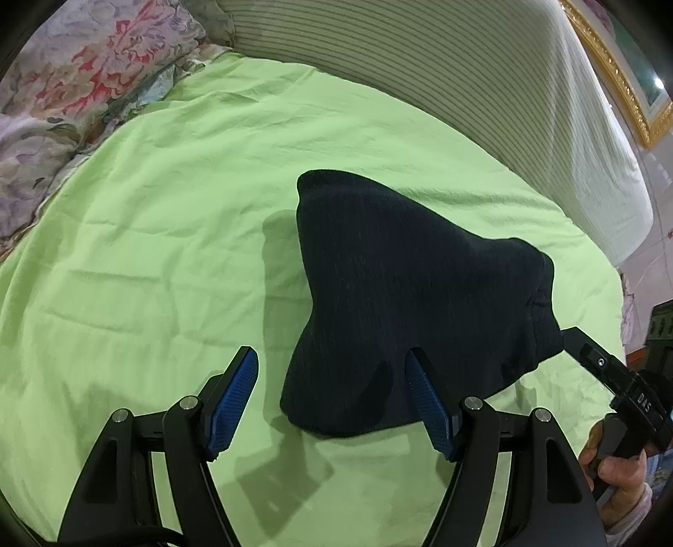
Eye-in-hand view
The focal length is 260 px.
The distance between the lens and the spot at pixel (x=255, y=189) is 22.9 centimetres.
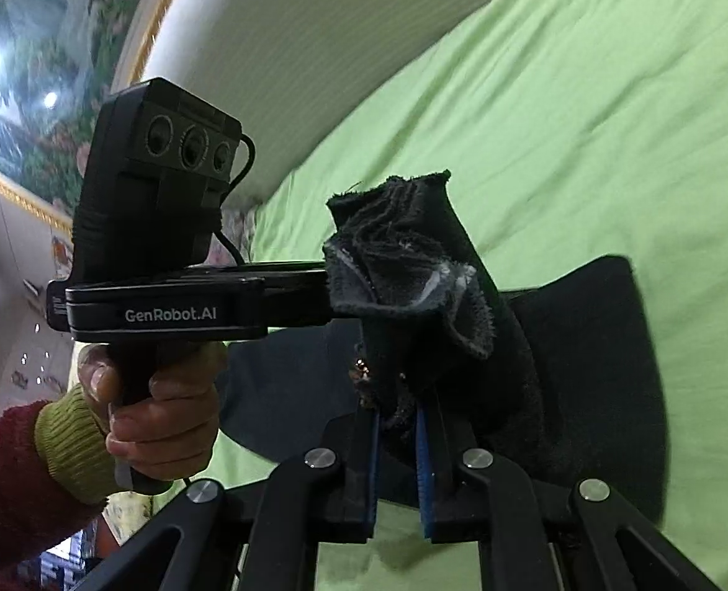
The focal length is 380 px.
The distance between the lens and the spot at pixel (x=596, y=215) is 18.0 centimetres.
